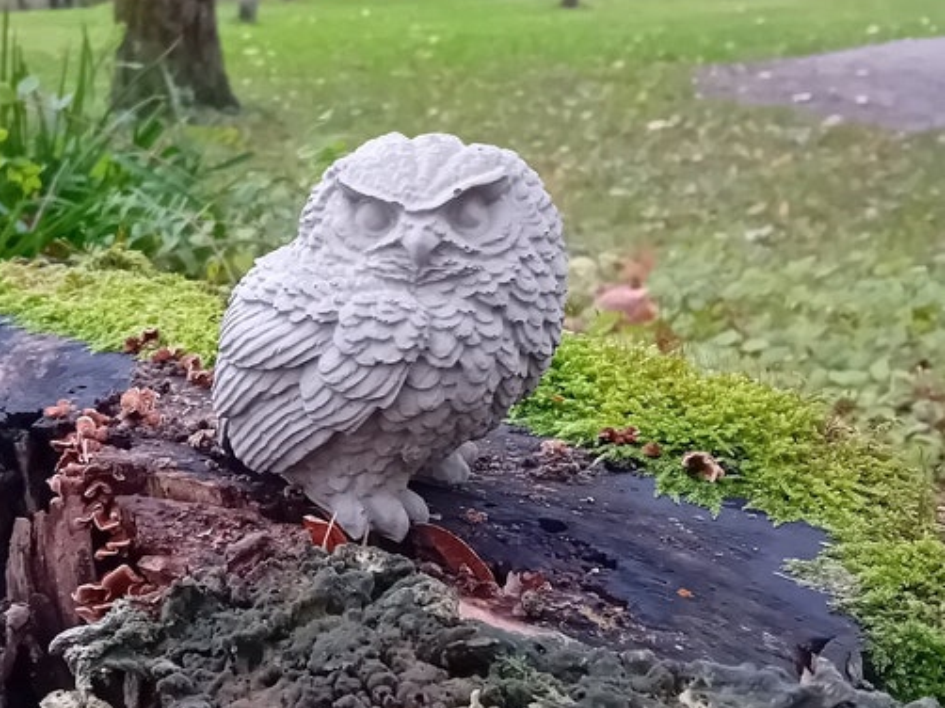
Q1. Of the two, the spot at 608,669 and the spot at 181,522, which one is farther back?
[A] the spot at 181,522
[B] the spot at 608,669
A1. [A]

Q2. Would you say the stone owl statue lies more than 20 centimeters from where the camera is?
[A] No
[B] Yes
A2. [B]

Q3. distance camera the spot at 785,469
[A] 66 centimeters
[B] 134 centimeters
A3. [A]

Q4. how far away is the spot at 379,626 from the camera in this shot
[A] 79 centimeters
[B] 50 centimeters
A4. [B]

